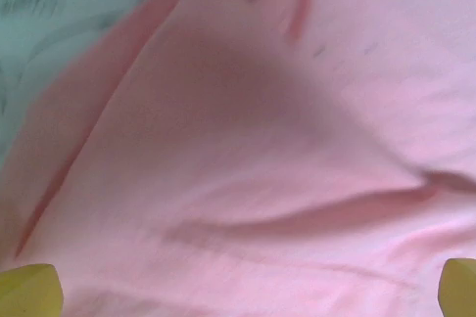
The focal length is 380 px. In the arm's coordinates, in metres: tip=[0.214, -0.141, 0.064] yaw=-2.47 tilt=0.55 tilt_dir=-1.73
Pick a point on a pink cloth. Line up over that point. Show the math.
Pink cloth: at (226, 227)
Where the gripper would land: (187, 218)
Error right in the picture ~ 0.016 m
Error up in the picture ~ -0.006 m
Picture right, in the arm's axes = (cos(yaw), sin(yaw)) = (cos(-2.47), sin(-2.47)) = (-0.783, -0.622)
Picture up, in the arm's axes = (-sin(yaw), cos(yaw)) = (0.622, -0.783)
Move = error right * picture right + error up * picture up = 0.016 * (-0.783, -0.622) + (-0.006) * (0.622, -0.783) = (-0.016, -0.005) m
Goal = tip + move = (0.214, -0.141) + (-0.016, -0.005) = (0.198, -0.146) m
Length of the move = sqrt((-0.016)**2 + (-0.005)**2) = 0.017 m
Lined up to begin with (within 0.02 m)? 0.017 < 0.02, so yes
